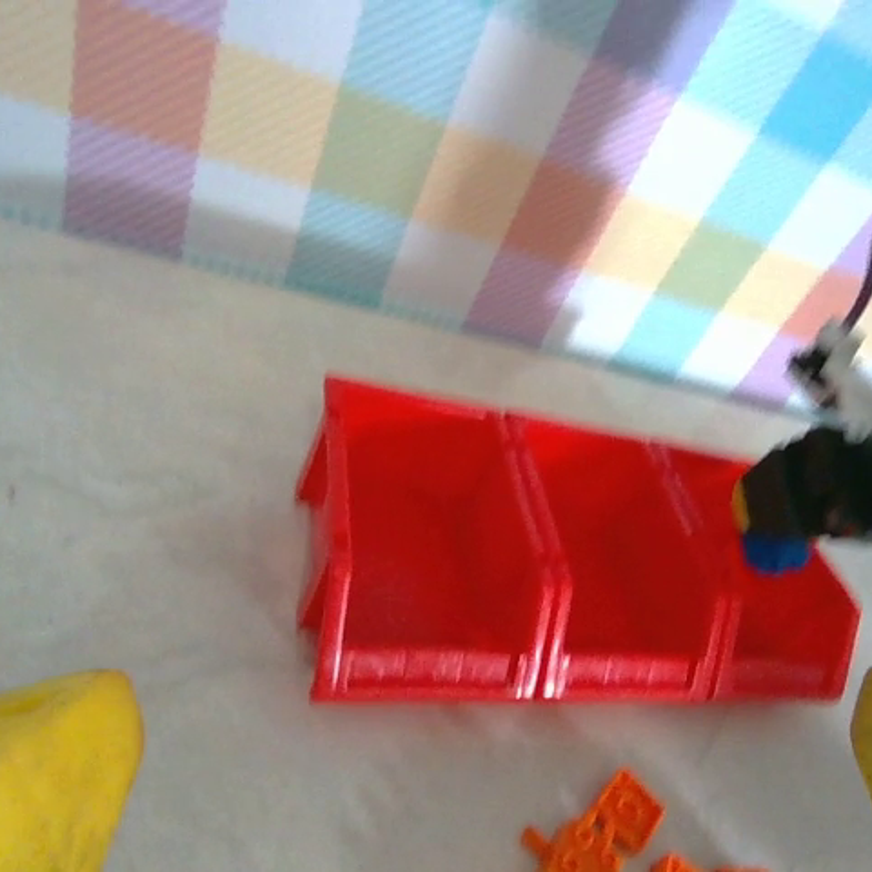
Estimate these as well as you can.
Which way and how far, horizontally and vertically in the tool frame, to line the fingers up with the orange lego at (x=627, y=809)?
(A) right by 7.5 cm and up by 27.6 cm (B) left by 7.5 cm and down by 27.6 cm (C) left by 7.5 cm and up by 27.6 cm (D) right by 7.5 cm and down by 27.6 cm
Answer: D
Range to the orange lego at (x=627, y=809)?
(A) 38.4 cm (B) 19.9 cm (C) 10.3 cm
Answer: A
